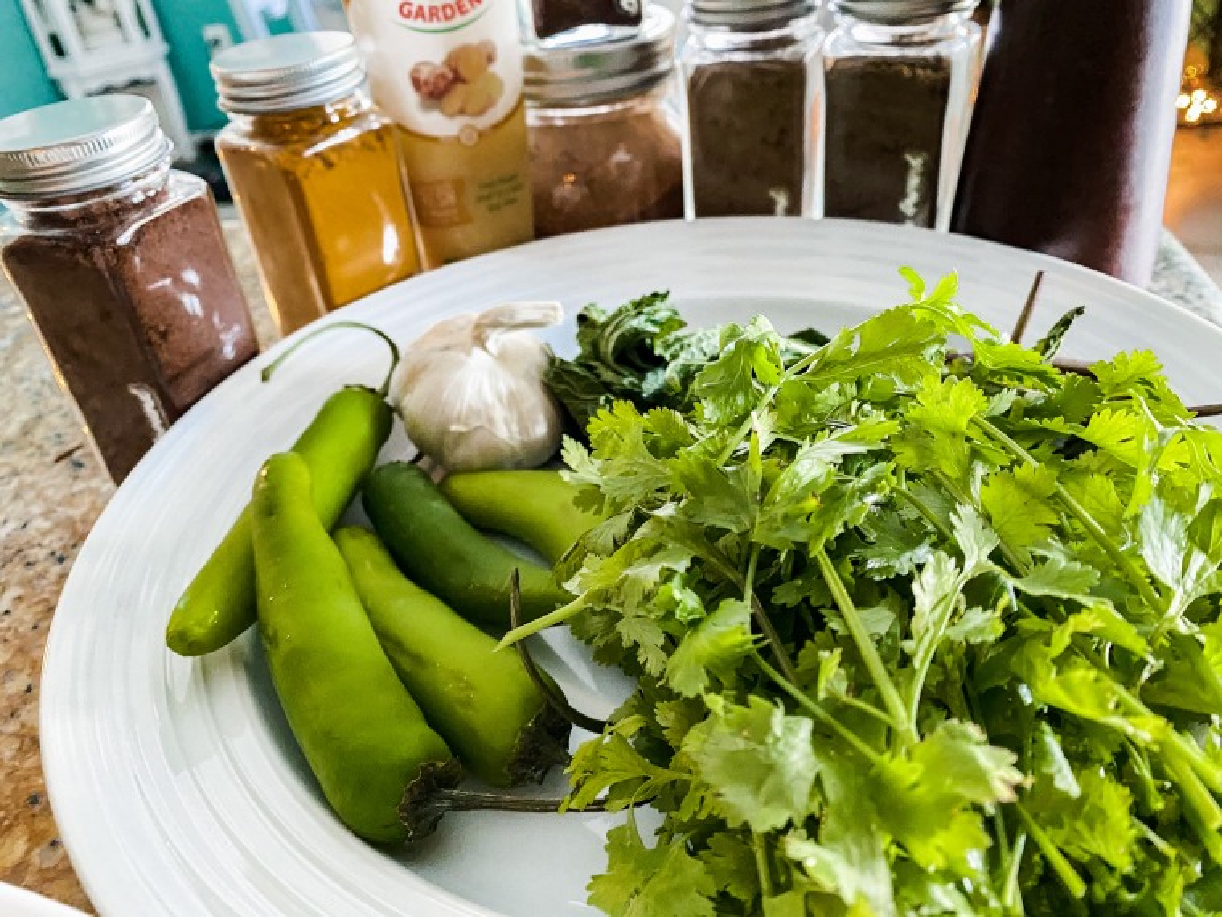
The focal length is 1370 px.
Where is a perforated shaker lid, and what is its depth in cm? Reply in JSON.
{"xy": [288, 73], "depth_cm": 41.0}
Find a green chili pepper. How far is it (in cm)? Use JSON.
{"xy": [335, 662], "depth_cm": 31.9}
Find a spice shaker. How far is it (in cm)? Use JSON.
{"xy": [314, 174], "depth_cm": 42.6}
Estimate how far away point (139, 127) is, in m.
0.384
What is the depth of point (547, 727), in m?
0.317
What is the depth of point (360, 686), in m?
0.315
